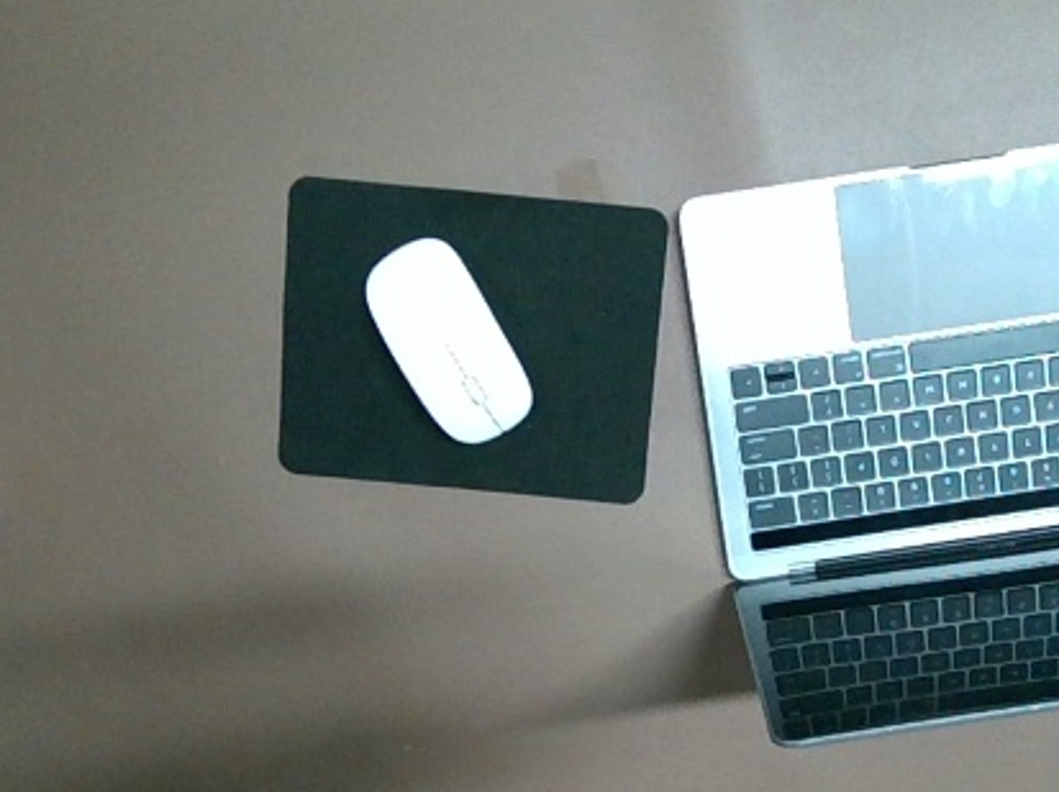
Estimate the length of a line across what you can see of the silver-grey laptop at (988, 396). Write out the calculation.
Real size ≈ 20.3 cm
Edges: (954, 166), (1009, 534)
Size in the image = √((1009 − 954)² + (534 − 166)²) = 372 px
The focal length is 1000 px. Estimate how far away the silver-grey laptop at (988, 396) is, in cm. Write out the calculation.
Distance from the camera = focal length × real size / size in the image = 1000 × 20.3 / 372 = 54.6 cm
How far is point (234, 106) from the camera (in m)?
0.528
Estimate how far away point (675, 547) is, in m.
0.567
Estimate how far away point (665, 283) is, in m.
0.542
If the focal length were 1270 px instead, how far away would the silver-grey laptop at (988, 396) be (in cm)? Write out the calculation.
Distance from the camera = focal length × real size / size in the image = 1270 × 20.3 / 372 = 69.3 cm
